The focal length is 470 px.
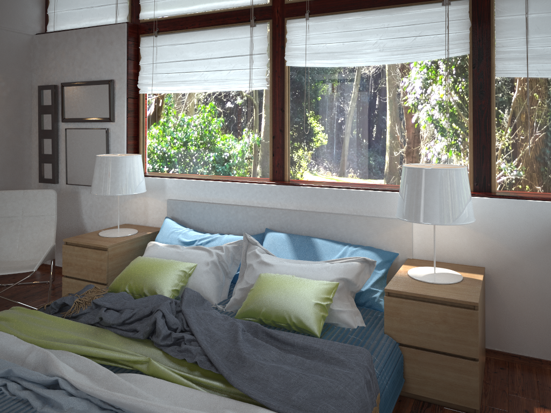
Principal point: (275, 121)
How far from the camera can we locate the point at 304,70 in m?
3.35

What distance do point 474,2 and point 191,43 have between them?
2.09 m

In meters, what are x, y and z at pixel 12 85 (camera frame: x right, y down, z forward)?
(-2.40, -0.33, 4.28)

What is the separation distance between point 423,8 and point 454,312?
5.84ft

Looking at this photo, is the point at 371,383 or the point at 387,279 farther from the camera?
the point at 387,279

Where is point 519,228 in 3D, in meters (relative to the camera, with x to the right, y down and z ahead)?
(1.36, 0.60, 2.61)

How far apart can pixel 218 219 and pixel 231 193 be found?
0.21 metres

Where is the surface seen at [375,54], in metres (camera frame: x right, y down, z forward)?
(0.66, -0.44, 3.07)

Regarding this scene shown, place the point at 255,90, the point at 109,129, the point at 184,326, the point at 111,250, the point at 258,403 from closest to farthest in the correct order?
the point at 258,403 < the point at 184,326 < the point at 111,250 < the point at 255,90 < the point at 109,129

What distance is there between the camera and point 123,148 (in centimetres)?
393

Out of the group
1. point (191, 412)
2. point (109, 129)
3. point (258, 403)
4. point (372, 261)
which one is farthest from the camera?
point (109, 129)

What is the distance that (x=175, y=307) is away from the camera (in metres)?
2.16

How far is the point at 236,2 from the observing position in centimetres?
358

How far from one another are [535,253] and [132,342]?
2.13m

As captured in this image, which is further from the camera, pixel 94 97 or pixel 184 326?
pixel 94 97

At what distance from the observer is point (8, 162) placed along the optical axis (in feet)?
13.9

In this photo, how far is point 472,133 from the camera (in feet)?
9.31

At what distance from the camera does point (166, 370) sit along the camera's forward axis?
5.92 ft

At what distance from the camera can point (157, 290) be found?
104 inches

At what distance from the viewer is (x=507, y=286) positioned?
8.65 ft

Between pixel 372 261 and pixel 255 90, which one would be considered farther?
pixel 255 90

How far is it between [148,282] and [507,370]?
202cm

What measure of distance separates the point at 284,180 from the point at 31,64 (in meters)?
2.78
